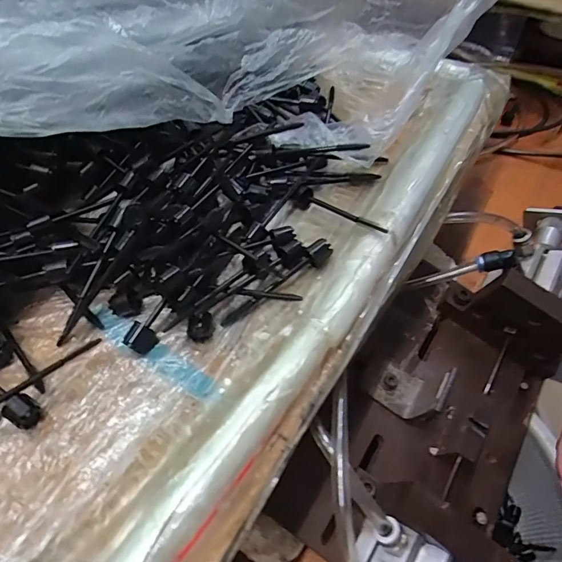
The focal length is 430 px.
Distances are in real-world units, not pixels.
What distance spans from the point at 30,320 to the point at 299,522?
0.727ft

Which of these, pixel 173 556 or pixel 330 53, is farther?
pixel 330 53

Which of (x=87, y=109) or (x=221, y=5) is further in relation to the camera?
(x=221, y=5)

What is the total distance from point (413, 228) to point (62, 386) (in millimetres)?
246

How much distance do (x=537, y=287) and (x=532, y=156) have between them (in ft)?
1.05

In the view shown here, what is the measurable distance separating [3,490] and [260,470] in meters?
0.13

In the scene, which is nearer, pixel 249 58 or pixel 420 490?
pixel 420 490

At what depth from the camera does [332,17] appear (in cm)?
44.7

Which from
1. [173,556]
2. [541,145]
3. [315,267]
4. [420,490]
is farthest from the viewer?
[541,145]

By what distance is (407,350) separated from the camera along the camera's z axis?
35.1cm

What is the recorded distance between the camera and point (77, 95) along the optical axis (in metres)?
0.24

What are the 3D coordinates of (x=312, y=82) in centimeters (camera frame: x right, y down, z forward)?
(3.0, -18.8, 40.5)

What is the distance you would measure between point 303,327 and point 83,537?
0.15m

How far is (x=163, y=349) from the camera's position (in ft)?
0.86

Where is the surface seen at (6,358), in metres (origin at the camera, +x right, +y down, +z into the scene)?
(-0.173, 0.049, 0.269)

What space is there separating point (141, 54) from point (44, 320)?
0.591 ft

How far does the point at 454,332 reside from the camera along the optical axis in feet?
1.20

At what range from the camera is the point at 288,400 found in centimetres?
22.5

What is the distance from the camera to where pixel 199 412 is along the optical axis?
0.24m

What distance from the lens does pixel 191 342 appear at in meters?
0.27

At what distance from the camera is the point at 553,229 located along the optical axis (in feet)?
1.27

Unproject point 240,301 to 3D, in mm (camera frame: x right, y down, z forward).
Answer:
(-26, 13, 281)

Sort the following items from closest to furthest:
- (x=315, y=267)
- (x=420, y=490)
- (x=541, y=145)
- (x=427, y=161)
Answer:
(x=420, y=490) < (x=315, y=267) < (x=427, y=161) < (x=541, y=145)
